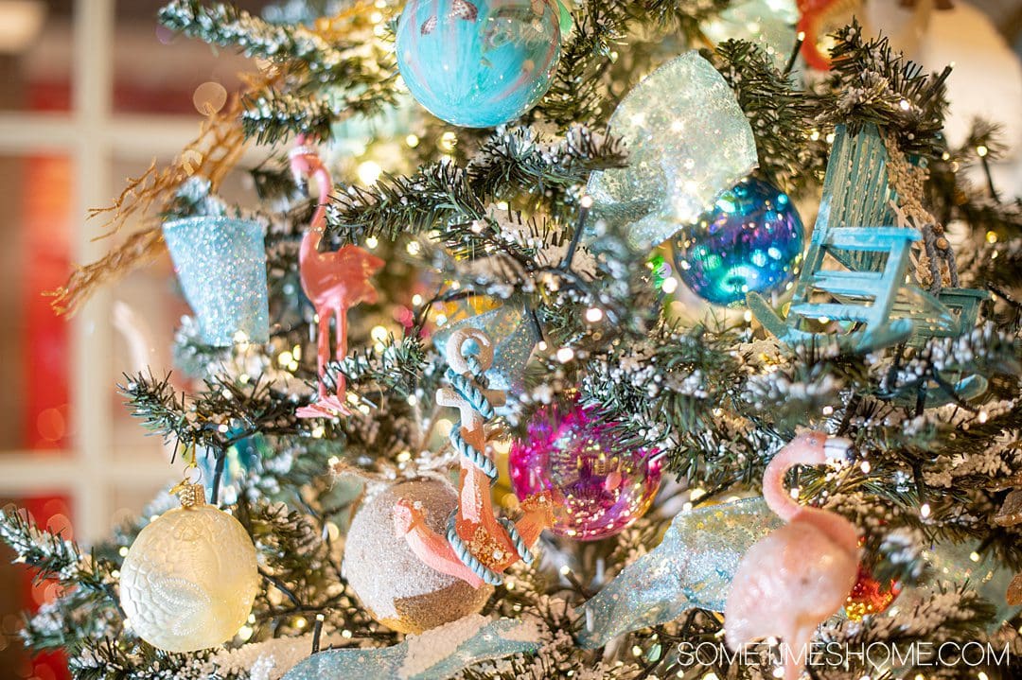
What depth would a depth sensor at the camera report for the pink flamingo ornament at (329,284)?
Estimated at 662 mm.

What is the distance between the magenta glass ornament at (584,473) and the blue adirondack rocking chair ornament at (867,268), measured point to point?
It's about 166 mm.

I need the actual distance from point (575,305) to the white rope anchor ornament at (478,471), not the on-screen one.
Somewhere around 90 mm.

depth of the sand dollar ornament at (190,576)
609 mm or so.

